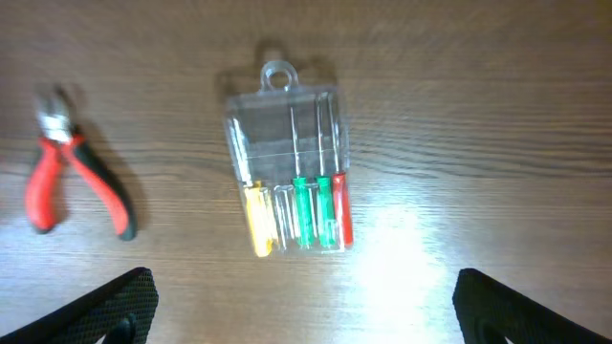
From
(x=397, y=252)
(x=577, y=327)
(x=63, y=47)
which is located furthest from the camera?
(x=397, y=252)

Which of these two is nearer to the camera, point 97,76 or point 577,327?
point 577,327

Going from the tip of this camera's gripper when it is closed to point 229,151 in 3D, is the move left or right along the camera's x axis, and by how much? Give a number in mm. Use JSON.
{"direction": "left", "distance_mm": 49}

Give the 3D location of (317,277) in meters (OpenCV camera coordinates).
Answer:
(0.012, 0.087, 0.253)

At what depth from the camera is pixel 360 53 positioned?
18.0 centimetres

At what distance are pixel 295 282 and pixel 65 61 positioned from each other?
22.1cm

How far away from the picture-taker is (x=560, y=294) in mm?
254

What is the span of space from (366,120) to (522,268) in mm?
179

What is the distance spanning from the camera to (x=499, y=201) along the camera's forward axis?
21.9 cm

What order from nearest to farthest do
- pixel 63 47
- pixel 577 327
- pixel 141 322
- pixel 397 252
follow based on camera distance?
pixel 577 327, pixel 141 322, pixel 63 47, pixel 397 252

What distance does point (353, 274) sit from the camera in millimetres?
251

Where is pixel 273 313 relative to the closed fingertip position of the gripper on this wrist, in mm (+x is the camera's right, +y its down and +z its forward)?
(-26, 91, 177)

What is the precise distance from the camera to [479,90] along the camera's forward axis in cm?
18.7

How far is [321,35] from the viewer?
0.18 metres

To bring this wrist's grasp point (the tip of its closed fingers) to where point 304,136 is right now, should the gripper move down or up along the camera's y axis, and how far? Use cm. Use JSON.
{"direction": "up", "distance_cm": 5.7}

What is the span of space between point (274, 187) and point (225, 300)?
0.397 ft

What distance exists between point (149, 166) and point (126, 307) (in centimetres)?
15.2

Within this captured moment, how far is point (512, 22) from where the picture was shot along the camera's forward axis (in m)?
0.17

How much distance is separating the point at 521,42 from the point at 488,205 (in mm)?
108

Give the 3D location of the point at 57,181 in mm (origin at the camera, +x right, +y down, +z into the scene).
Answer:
(-177, 7, 221)

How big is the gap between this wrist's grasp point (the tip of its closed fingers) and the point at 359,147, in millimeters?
126

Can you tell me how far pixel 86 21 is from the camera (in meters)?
0.18

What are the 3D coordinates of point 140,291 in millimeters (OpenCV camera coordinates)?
(-46, 34, 87)

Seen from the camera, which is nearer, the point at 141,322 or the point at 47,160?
the point at 141,322

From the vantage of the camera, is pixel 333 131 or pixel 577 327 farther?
pixel 333 131

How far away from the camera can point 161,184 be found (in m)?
0.22

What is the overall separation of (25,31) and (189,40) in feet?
0.32
